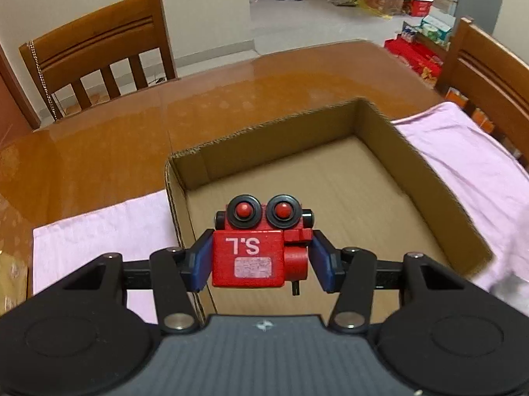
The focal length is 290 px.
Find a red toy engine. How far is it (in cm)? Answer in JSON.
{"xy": [259, 242], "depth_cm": 13.3}
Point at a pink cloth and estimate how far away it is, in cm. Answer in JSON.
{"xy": [493, 187], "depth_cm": 32.3}
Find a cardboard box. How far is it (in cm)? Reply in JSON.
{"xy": [374, 196], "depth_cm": 31.7}
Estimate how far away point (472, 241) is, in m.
0.217
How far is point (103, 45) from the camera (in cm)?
58.9
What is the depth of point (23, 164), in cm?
39.6
